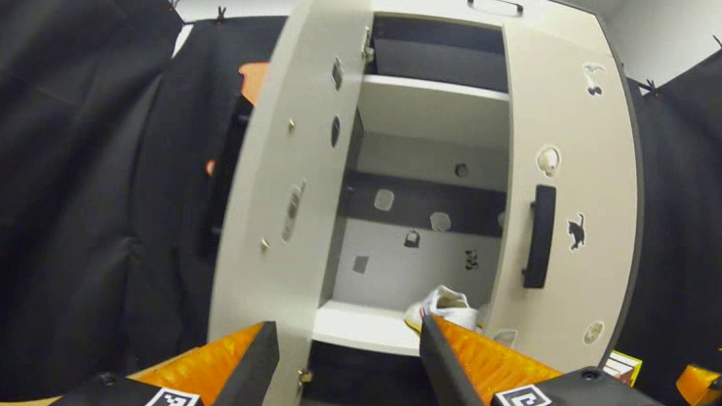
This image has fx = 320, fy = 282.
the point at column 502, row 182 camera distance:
679 mm
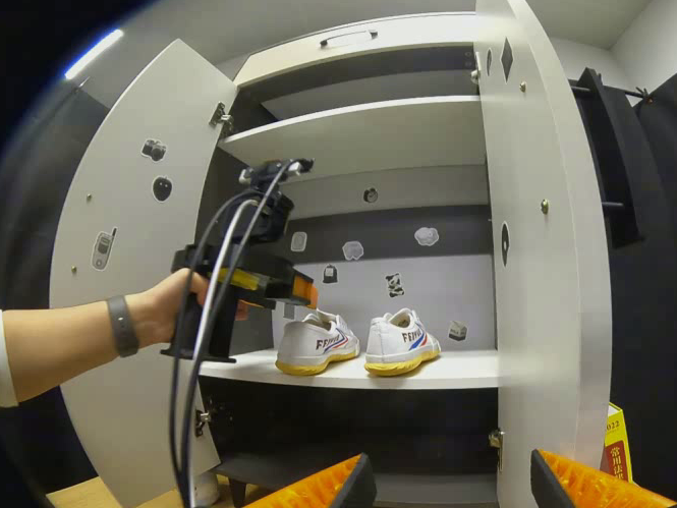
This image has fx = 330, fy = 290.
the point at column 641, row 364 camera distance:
489 mm
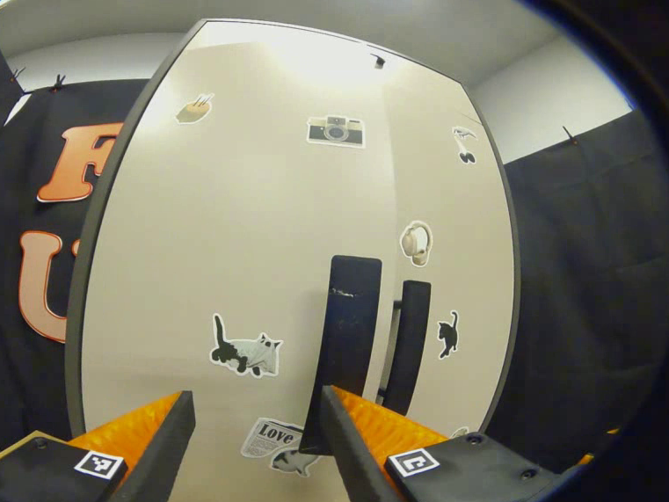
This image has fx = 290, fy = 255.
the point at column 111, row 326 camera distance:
170 mm
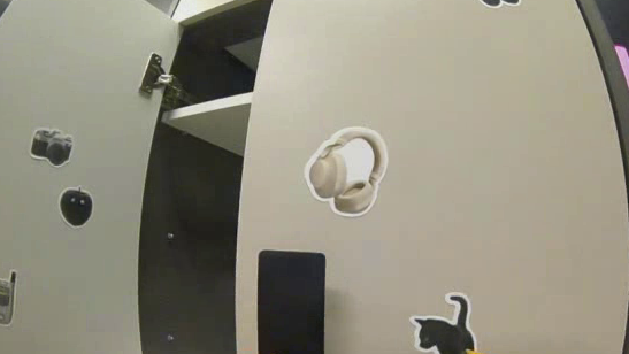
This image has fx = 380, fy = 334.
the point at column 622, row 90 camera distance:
186 mm
